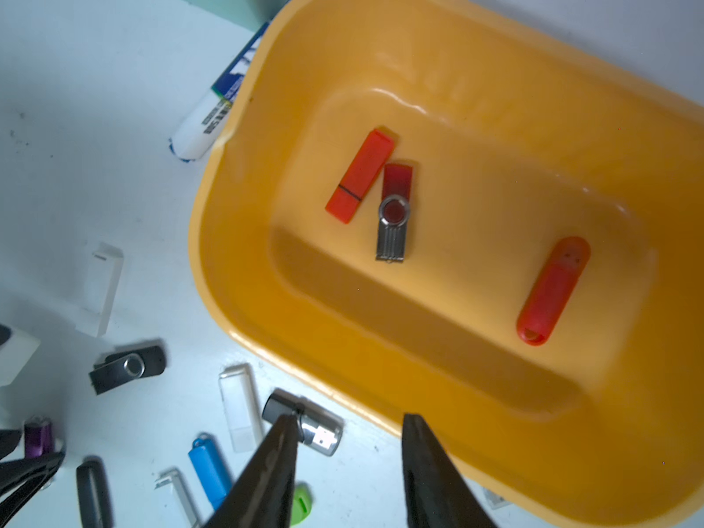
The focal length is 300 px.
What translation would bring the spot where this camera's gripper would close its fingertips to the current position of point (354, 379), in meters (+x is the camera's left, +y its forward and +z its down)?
(-0.004, 0.051, 0.002)

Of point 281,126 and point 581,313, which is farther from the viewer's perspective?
point 581,313

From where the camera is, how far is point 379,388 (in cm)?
15.0

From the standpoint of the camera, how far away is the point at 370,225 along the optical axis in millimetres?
188

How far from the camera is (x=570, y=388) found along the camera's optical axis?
0.187 metres

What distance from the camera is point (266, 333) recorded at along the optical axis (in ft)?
0.462

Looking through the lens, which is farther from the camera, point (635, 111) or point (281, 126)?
point (281, 126)

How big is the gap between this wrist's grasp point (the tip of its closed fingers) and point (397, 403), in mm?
58

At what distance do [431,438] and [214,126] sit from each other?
0.197 m

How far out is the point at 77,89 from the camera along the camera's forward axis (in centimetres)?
19.6

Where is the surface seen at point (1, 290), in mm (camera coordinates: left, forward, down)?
(258, 207, 18)

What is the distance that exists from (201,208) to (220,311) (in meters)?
0.044

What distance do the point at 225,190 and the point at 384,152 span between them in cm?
9.3

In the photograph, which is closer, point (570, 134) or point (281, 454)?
point (281, 454)

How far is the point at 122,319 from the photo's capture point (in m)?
0.204

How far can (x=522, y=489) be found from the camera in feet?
0.432

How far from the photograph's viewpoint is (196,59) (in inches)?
7.50

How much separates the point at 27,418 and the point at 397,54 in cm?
34.4

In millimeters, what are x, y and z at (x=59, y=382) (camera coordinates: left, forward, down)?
(215, 209, 81)

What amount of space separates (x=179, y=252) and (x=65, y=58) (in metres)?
0.147

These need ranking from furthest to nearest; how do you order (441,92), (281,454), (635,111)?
(441,92) → (635,111) → (281,454)

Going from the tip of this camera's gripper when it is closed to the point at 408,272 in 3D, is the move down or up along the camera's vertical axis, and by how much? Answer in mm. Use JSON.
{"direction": "up", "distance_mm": 45}

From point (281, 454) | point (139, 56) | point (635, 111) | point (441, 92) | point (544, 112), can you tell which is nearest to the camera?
point (281, 454)

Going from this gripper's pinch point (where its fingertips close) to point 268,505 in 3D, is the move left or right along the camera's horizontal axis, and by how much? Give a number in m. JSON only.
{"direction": "left", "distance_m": 0.018}

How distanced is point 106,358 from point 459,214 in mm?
255

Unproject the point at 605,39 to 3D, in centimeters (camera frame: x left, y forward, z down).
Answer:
(-14.7, 17.7, -12.1)

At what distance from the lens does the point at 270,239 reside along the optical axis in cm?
19.1
